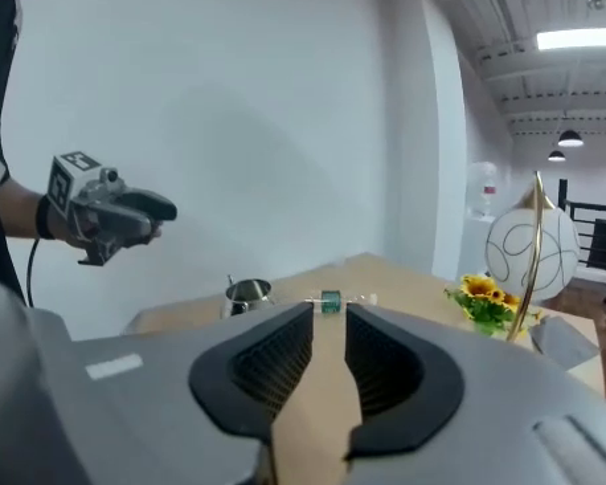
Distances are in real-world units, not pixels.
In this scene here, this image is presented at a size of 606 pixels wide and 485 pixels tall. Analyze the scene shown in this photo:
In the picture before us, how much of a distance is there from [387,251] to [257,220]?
806 mm

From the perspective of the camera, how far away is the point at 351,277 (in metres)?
0.780

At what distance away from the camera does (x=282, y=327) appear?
83 millimetres

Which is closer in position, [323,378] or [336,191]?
[323,378]

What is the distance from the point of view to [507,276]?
0.166m

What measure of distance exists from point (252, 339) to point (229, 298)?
1.199 ft

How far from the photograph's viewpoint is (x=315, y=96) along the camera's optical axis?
2.266ft

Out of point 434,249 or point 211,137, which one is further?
point 434,249

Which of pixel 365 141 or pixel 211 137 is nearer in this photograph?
pixel 211 137

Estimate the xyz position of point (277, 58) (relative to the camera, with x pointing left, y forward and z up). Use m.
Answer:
(0.125, 0.574, 0.687)

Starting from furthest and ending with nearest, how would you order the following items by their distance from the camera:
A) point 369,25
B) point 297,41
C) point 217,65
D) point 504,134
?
1. point 504,134
2. point 369,25
3. point 297,41
4. point 217,65

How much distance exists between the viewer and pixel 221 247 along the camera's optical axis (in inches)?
26.81

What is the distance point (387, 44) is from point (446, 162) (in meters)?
0.831

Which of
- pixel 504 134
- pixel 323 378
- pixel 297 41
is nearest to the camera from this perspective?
pixel 323 378

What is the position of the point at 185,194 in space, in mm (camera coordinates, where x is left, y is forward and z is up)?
(372, 584, 140)

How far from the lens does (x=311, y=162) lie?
76.2cm

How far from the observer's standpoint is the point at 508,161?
289.2 cm

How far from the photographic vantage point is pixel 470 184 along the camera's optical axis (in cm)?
120.1

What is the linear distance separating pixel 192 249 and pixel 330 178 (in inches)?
23.63

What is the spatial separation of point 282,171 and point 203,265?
435 millimetres

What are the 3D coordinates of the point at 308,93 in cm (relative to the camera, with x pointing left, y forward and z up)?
(-0.8, 67.4, 59.9)

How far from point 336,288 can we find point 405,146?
0.892 meters

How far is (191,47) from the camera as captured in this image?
0.436 metres
